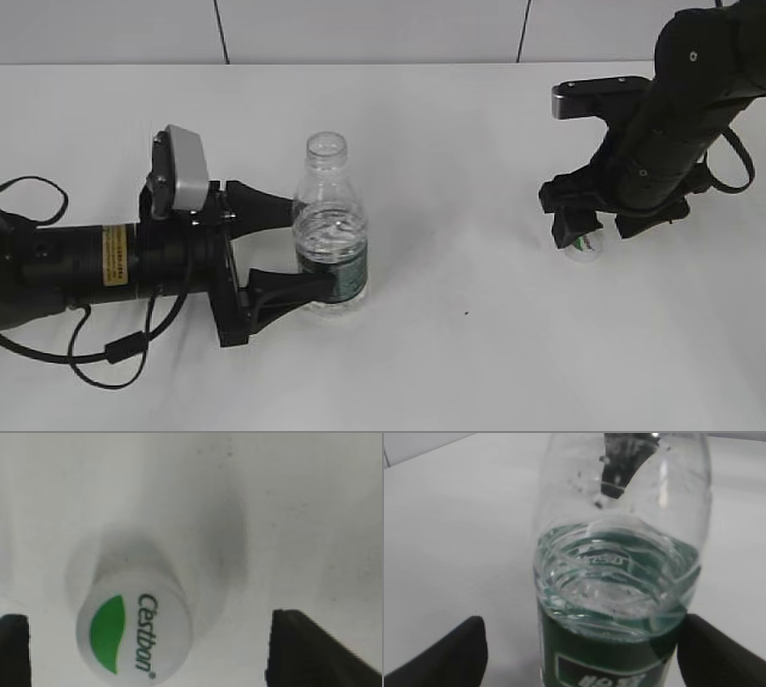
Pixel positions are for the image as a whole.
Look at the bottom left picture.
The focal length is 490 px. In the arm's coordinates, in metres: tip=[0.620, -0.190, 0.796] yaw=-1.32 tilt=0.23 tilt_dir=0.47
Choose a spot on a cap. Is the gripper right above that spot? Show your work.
Cap: at (133, 630)
Going straight down, the gripper lands at: (151, 642)
Gap right in the image: about -0.004 m
Gap up in the image: about 0.003 m
Image right, in the arm's axes = (cos(yaw), sin(yaw)) = (cos(-1.32), sin(-1.32)) = (0.248, -0.969)
Image up, in the arm's axes = (-sin(yaw), cos(yaw)) = (0.969, 0.248)
Move = gap right * image right + gap up * image up = -0.004 * (0.248, -0.969) + 0.003 * (0.969, 0.248) = (0.002, 0.005) m
Goal = tip + move = (0.620, -0.190) + (0.002, 0.005) = (0.622, -0.185) m
Distance to move = sqrt(0.002^2 + 0.005^2) = 0.005 m
Lined up (within 0.02 m)? 0.005 < 0.02, so yes
